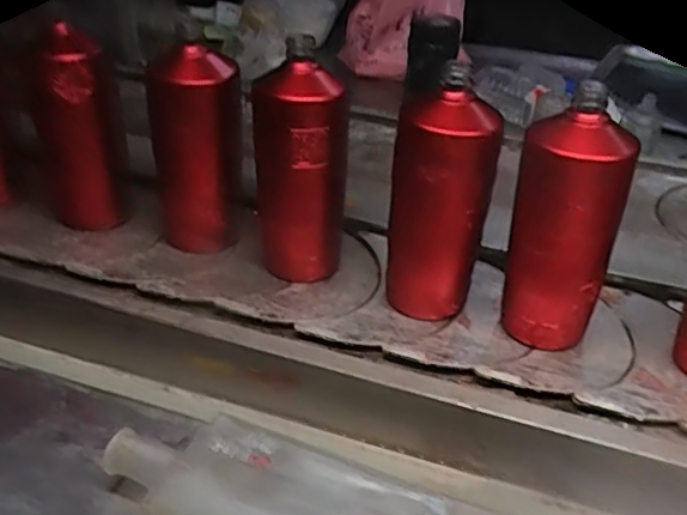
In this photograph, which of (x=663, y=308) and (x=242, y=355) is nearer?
(x=242, y=355)

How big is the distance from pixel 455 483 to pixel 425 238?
203 millimetres

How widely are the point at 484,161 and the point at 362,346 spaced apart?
19.1 centimetres

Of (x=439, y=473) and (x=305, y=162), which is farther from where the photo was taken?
(x=305, y=162)

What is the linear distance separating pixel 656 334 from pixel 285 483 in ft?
1.259

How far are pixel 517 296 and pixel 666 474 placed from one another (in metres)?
0.178

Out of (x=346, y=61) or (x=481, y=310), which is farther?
(x=346, y=61)

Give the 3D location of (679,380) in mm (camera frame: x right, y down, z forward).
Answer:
(282, 103, 580)

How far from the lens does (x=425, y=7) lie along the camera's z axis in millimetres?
1276

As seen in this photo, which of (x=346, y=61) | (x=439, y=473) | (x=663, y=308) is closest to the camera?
(x=439, y=473)

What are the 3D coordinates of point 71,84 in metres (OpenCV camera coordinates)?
(-0.293, -0.186, 0.743)

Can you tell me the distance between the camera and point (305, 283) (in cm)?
70.6

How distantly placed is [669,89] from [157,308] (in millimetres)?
1221

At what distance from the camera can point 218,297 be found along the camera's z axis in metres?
0.667

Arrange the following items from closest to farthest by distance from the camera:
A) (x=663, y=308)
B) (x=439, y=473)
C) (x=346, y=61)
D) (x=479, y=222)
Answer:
(x=439, y=473), (x=479, y=222), (x=663, y=308), (x=346, y=61)

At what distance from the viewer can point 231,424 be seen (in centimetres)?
47.5

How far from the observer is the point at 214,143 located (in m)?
0.705

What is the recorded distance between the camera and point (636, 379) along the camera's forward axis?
0.579 meters

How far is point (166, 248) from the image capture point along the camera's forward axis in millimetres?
784

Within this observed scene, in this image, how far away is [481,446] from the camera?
549mm

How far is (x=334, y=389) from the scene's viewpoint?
0.574 m

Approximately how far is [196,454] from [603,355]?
36.0 cm

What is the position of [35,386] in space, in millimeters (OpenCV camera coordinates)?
(-264, 110, 592)
